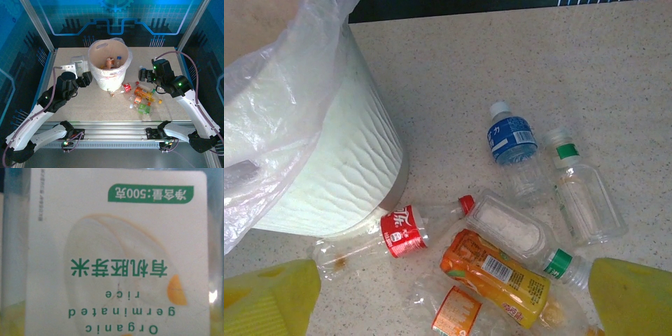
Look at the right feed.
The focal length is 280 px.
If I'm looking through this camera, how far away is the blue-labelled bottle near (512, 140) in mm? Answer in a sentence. The estimated depth of the blue-labelled bottle near (512, 140) from the camera is 373 millimetres.
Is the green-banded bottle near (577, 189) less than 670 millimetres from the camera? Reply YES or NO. YES.
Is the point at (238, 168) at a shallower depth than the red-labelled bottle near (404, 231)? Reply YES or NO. YES.
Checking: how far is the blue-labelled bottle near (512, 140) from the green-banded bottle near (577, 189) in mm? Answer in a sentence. The actual distance between the blue-labelled bottle near (512, 140) and the green-banded bottle near (577, 189) is close to 104 millimetres.
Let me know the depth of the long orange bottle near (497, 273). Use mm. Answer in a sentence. The depth of the long orange bottle near (497, 273) is 316 millimetres.
